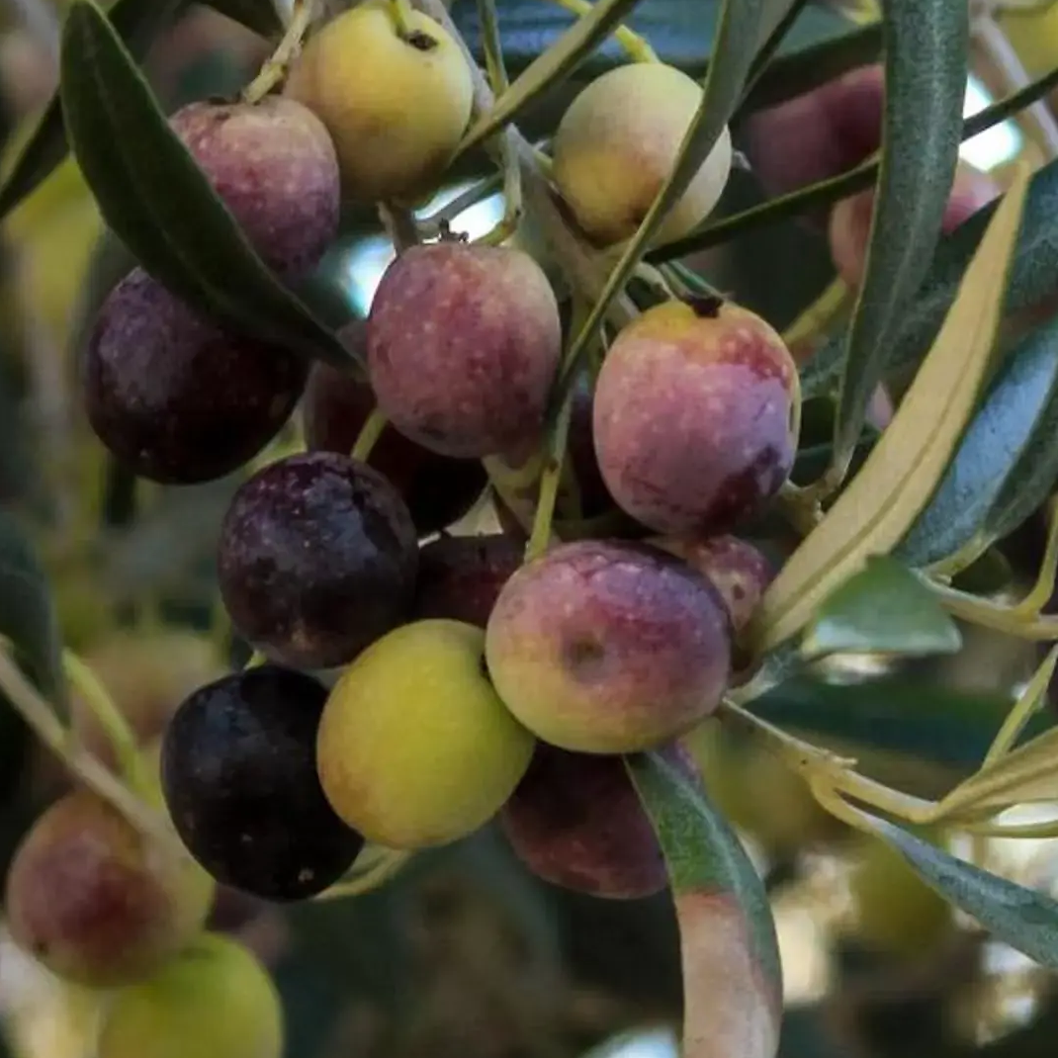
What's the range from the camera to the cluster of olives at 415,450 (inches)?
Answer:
About 13.7in.
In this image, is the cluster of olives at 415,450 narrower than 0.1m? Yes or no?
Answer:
Yes.
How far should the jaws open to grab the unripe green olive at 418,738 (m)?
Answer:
About 0.016m.
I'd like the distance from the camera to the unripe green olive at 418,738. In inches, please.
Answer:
About 12.7in.
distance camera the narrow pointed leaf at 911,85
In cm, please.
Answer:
About 32.5cm.
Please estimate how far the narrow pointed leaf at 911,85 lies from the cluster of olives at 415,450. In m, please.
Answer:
About 0.051m.
